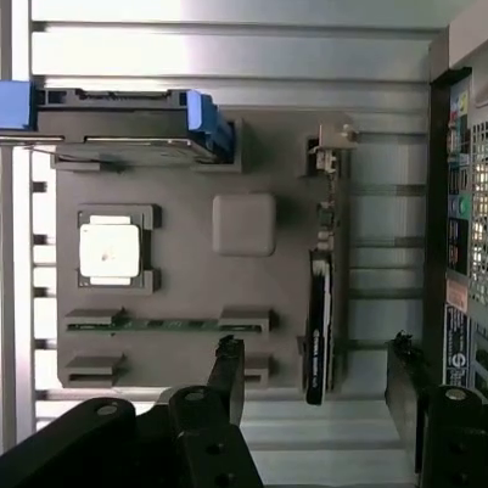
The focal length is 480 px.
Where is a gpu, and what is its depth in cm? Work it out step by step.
Pixel: (320, 276)
Opposite edges: (314, 404), (323, 250)
Span in pixels = sqrt((323 - 314)**2 + (404 - 250)**2) = 154 px
Physical span ~ 9.5 cm
Distance = focal length * physical span / span in pixels = 480 * 9.5 / 154 = 29.6 cm
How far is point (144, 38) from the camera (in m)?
0.357
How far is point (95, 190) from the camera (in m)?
0.352
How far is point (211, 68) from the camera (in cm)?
35.9
